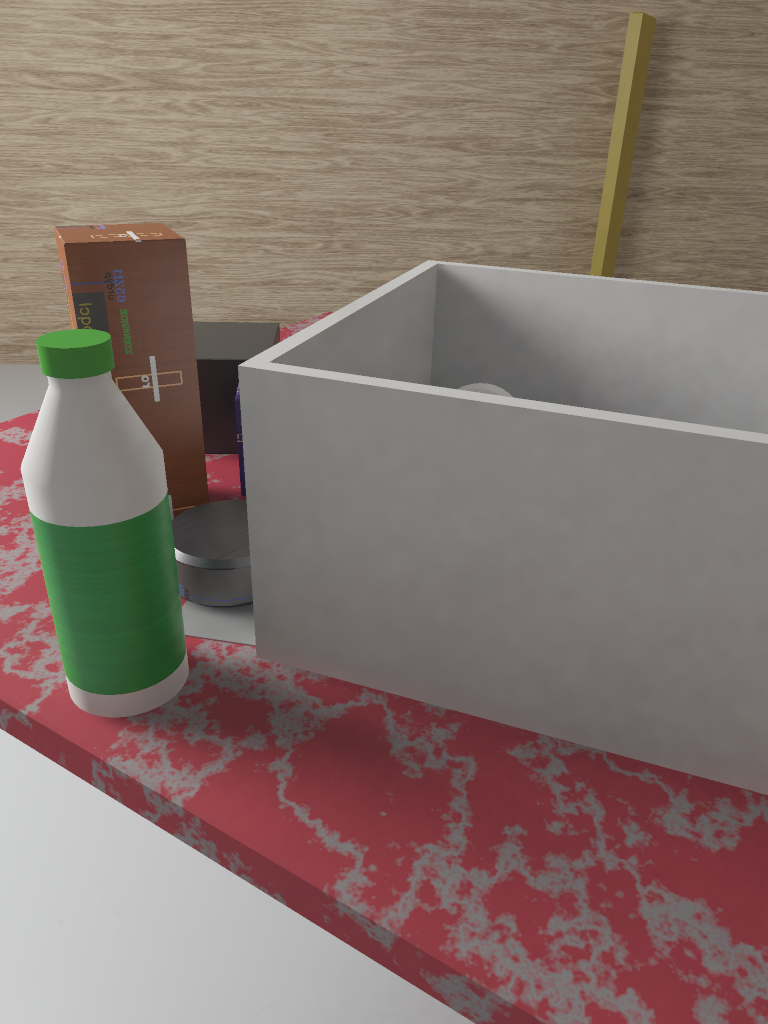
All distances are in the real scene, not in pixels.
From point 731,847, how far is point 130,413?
0.325m

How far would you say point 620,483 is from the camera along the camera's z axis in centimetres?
31.2

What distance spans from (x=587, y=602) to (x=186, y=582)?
24.3 centimetres

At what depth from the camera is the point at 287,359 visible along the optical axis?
0.374m

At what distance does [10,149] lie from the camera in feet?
8.915

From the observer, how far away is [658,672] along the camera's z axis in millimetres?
345

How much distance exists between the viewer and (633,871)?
0.316m

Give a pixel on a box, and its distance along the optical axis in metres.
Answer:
(146, 335), 0.481 metres

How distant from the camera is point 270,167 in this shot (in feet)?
9.283

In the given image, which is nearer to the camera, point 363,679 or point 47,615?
point 363,679

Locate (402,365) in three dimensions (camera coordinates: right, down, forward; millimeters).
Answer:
(13, -106, 552)

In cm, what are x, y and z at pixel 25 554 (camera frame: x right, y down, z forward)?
(-24.5, 2.9, 51.9)

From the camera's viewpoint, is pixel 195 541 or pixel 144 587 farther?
pixel 195 541

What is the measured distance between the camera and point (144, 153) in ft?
9.074

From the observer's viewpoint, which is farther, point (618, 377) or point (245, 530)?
point (618, 377)

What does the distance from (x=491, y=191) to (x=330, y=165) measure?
0.627 meters

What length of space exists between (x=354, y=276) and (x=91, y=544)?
113.17 inches

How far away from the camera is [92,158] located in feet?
9.044
